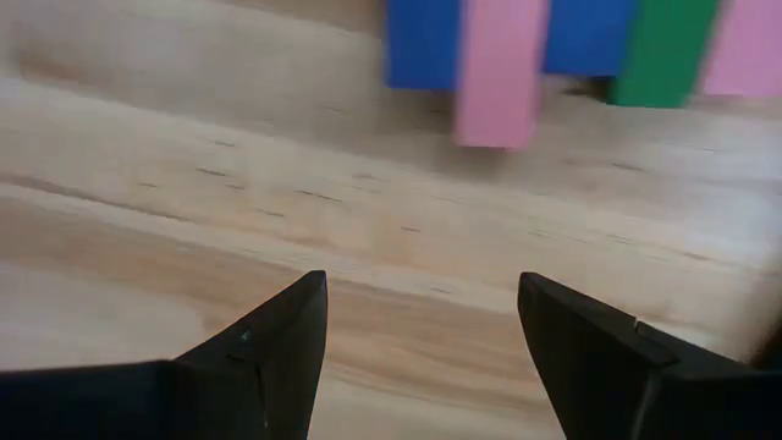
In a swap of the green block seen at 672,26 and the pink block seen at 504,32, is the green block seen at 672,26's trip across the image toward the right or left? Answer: left
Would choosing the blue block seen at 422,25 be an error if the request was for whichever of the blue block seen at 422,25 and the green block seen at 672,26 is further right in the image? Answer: yes
